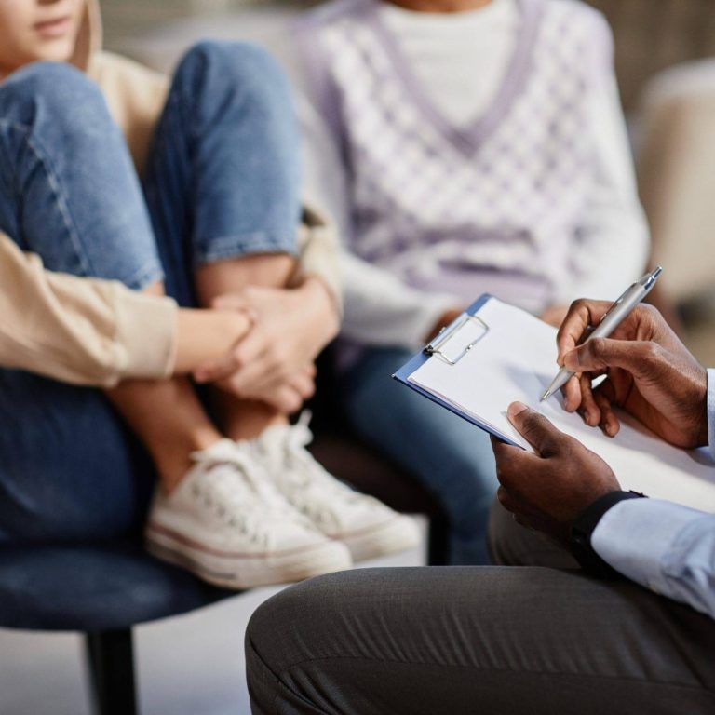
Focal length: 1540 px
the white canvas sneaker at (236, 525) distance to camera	1.8 m
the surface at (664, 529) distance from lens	1.4 m
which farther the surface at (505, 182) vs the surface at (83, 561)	The surface at (505, 182)
